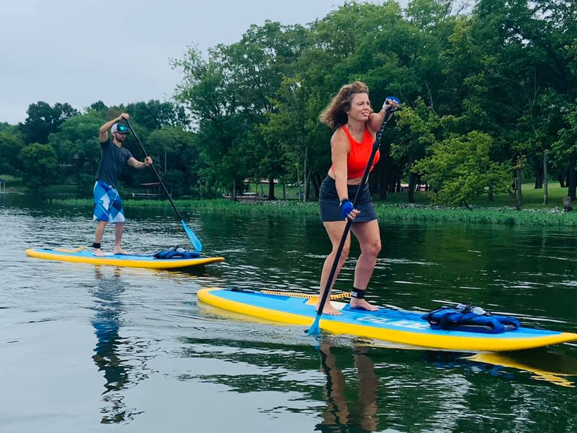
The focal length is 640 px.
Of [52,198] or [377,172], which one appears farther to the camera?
[52,198]

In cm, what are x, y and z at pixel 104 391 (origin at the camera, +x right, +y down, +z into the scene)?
(-136, 129, 472)

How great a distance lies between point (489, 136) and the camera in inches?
1595

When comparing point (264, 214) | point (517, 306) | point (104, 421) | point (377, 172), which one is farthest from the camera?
point (377, 172)

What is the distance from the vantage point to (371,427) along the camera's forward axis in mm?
4066

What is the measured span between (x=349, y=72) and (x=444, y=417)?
158 feet

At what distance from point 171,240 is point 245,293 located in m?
10.8

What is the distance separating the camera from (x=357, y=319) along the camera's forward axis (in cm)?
678

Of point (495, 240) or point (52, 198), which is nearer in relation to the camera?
point (495, 240)

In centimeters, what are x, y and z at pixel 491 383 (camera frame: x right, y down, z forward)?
(161, 132, 506)

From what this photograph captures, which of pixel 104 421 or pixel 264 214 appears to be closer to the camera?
pixel 104 421

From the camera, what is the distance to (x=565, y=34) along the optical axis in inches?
1573

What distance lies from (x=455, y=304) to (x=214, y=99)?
55.1 metres

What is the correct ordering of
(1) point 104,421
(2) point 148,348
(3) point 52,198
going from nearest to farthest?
1. (1) point 104,421
2. (2) point 148,348
3. (3) point 52,198

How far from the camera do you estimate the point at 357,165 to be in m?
6.96

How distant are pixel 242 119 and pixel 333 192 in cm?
5722

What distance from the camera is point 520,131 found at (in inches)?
1668

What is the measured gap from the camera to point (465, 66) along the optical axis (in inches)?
1755

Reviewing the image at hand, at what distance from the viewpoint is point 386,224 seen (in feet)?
96.0

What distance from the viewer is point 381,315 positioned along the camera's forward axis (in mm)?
7042

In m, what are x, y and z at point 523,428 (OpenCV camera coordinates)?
(1.50, 1.35, 4.07)

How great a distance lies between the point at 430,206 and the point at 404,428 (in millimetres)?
40175

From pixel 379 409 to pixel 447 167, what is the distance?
123ft
